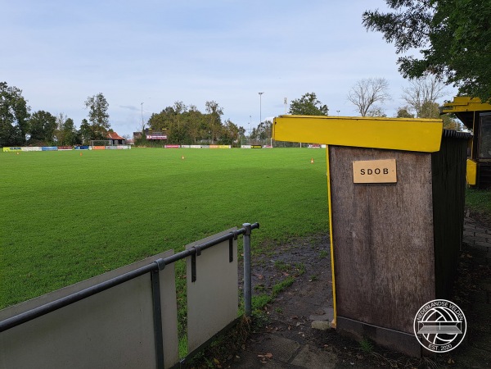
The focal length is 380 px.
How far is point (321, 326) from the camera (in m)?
3.641
